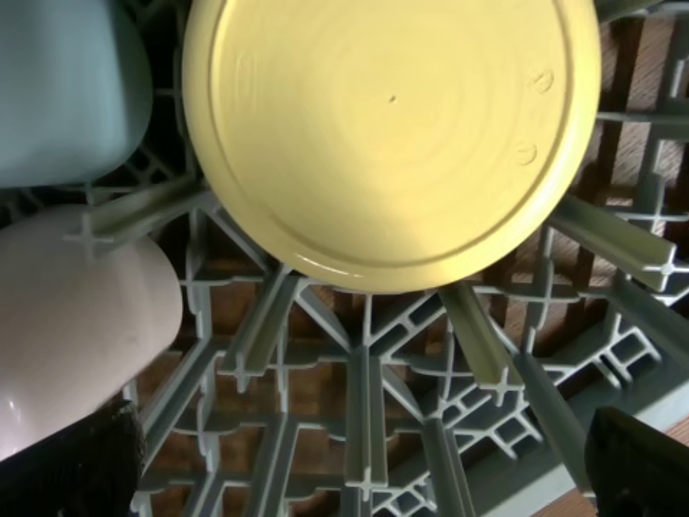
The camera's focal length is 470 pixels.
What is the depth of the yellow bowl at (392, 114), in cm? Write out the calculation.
Physical span ~ 9.4 cm
Opposite edges: (194, 145), (586, 145)
Span in the image = 586 - 194 = 392 px
Depth = focal length * physical span / span in the image = 470 * 9.4 / 392 = 11.3 cm
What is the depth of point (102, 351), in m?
0.144
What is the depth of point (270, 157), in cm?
11.1
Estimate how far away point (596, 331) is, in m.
0.221
